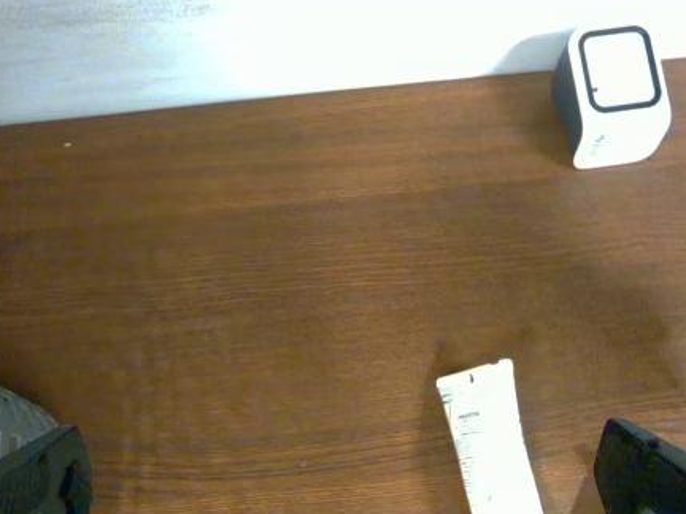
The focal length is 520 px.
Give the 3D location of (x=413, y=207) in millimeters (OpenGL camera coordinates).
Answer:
(75, 53, -548)

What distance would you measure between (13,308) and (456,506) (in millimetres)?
469

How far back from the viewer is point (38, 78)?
0.578 metres

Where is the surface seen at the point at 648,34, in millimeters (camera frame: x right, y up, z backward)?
(308, 225, -517)

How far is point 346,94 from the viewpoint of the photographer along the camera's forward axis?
2.030ft

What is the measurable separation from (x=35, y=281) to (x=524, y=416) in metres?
0.501

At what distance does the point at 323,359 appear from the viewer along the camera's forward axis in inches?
19.03

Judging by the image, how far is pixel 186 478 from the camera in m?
0.444

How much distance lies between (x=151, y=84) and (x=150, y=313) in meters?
0.270

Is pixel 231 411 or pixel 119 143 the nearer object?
pixel 231 411

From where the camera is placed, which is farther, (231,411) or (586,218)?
(586,218)

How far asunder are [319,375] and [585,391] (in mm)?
240

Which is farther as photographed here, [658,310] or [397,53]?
[397,53]

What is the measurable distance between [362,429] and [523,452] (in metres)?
0.136

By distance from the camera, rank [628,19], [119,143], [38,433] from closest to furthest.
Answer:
[38,433] < [628,19] < [119,143]

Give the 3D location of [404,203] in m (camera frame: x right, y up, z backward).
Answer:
(0.065, 0.056, -0.550)

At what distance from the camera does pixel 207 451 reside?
0.453 metres

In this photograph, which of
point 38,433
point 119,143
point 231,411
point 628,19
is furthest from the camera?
point 119,143

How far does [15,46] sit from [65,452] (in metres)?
0.594

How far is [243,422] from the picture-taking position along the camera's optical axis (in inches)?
18.20

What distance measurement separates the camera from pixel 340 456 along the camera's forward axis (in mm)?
446

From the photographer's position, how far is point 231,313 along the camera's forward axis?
0.508m

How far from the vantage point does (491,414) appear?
16.87 inches
